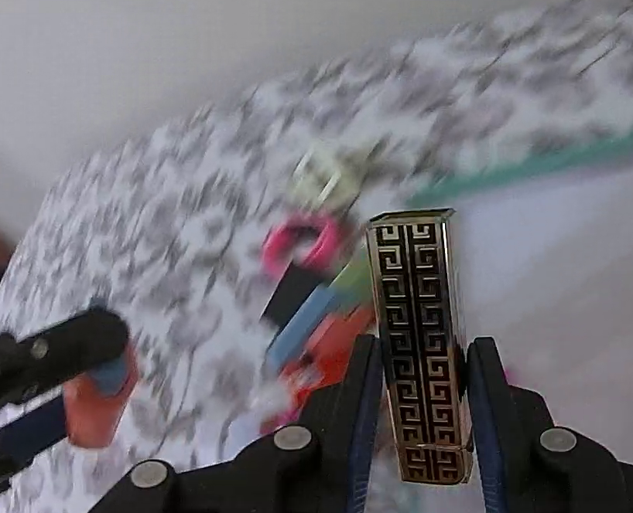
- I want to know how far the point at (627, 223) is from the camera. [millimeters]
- 239 millimeters
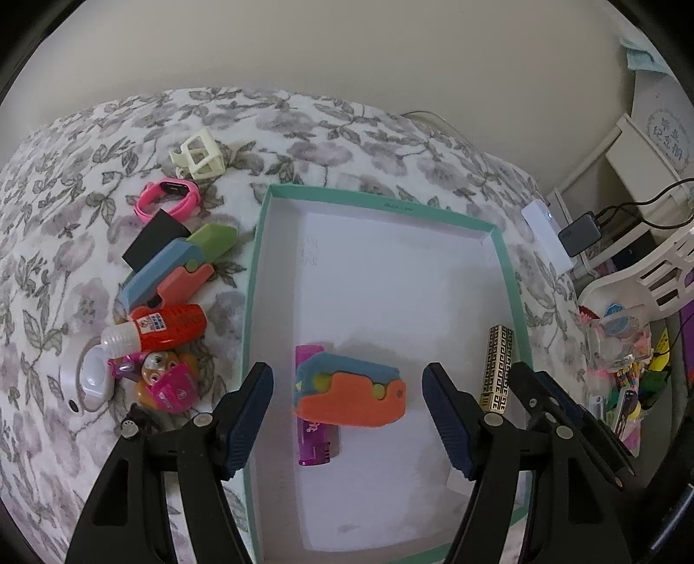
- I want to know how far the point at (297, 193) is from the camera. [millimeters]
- 204 millimeters
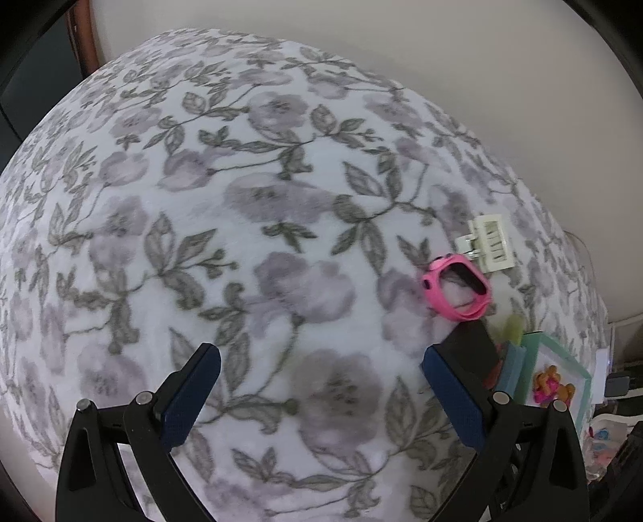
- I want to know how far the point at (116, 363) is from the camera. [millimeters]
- 120 millimeters
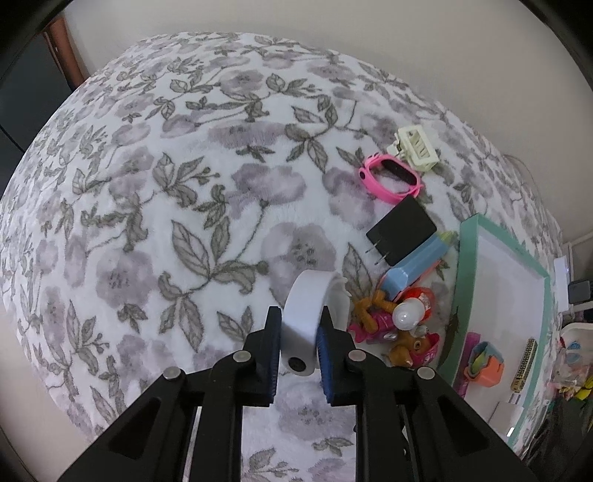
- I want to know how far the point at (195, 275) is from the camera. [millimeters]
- 172 millimeters
